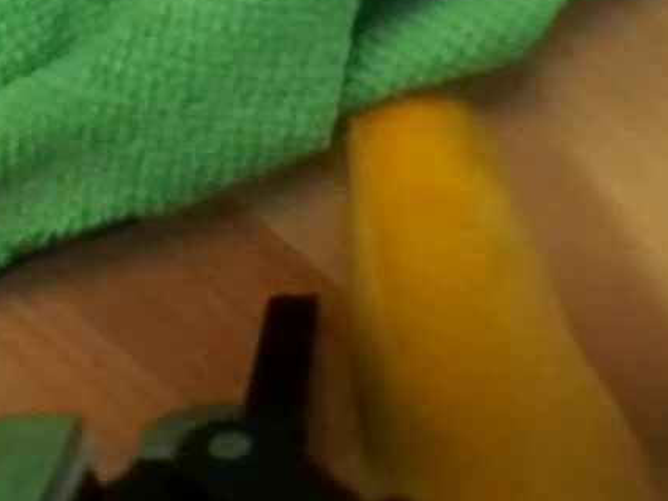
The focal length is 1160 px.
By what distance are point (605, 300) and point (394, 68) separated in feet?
0.162

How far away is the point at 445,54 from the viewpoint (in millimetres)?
153

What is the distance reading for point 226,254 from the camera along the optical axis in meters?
0.180

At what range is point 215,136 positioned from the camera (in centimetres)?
15.7

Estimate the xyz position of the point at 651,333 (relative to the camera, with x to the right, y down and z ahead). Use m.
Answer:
(0.048, 0.013, 0.173)

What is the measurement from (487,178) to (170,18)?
0.156 ft

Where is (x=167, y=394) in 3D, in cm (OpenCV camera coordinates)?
(-2.6, 2.3, 18.7)

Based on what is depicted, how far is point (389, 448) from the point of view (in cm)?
15.1

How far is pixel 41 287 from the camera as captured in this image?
7.35 inches

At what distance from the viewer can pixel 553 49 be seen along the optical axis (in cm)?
16.6

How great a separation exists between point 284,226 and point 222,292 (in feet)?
0.048

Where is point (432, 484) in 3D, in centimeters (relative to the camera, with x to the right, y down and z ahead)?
(1.2, 2.9, 14.5)

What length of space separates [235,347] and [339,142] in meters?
0.037

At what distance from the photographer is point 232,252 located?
180 mm

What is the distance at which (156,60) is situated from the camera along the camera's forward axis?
0.150m

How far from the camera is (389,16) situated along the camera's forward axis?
0.506 feet

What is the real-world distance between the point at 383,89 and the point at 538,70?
2.5cm
